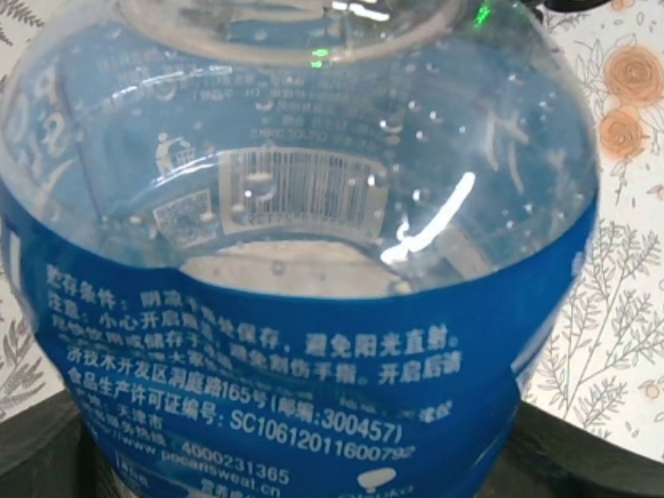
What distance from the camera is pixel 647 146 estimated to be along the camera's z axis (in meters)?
0.40

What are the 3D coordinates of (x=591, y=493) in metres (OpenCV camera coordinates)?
(0.026, 0.024, 0.063)

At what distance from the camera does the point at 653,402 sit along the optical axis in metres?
0.36

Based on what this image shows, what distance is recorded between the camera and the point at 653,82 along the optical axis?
1.333ft

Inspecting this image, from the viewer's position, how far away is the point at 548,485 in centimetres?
7.4

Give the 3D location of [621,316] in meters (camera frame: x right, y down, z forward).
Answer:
(0.166, 0.039, 0.369)

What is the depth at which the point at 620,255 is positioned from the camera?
0.38 meters

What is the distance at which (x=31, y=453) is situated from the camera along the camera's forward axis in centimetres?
7.9

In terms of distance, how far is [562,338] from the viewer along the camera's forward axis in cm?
36.2

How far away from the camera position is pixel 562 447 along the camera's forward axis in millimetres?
85

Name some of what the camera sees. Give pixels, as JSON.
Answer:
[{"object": "blue label", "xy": [293, 308]}]
